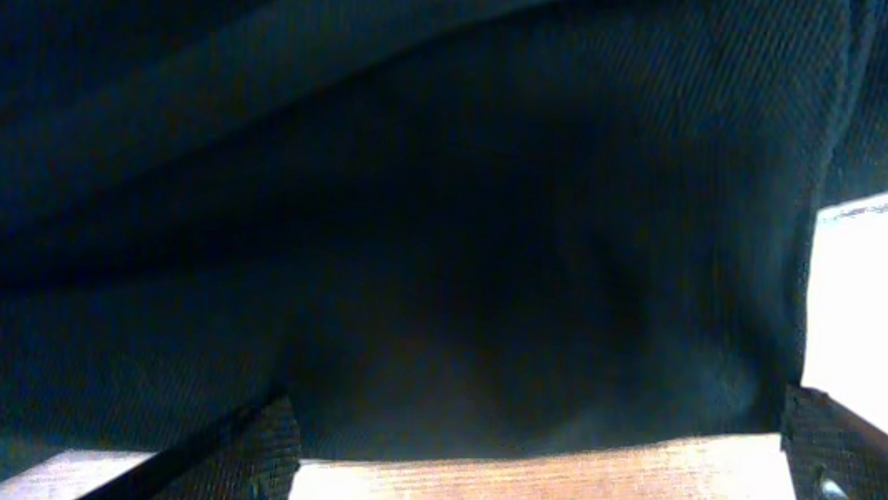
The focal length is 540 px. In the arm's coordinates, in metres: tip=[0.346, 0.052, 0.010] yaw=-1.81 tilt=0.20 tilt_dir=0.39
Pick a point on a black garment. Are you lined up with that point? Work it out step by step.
Black garment: pixel (485, 247)
Spot straight below the gripper: (531, 377)
Error right in the picture ~ -0.009 m
Error up in the picture ~ 0.028 m
Picture right, in the arm's axes = (cos(yaw), sin(yaw)) = (cos(-1.81), sin(-1.81)) = (-0.237, -0.972)
Picture up, in the arm's axes = (-sin(yaw), cos(yaw)) = (0.972, -0.237)
Move = error right * picture right + error up * picture up = -0.009 * (-0.237, -0.972) + 0.028 * (0.972, -0.237) = (0.029, 0.002) m
Goal = tip + move = (0.346, 0.052) + (0.029, 0.002) = (0.375, 0.054) m
Length of the move = sqrt(0.029**2 + 0.002**2) = 0.029 m
Lined up (within 0.02 m)? 0.029 >= 0.02, so no
